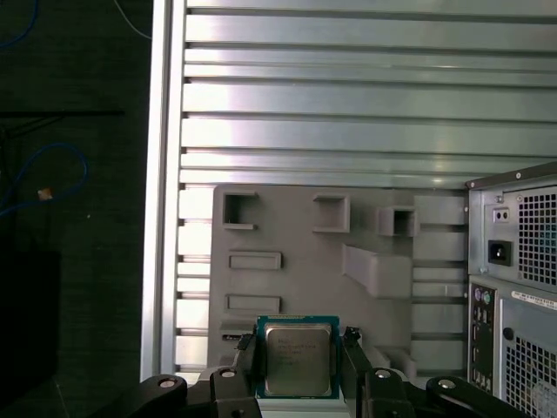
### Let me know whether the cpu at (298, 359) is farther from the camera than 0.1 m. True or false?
True.

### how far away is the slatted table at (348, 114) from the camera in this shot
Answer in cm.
38.5 cm, roughly.

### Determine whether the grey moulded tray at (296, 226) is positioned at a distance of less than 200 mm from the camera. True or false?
False.

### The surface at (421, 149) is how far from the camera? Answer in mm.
Looks like 383 mm.

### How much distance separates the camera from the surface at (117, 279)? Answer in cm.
The depth is 121.8 cm.

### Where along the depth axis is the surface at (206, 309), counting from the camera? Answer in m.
About 0.377 m from the camera.

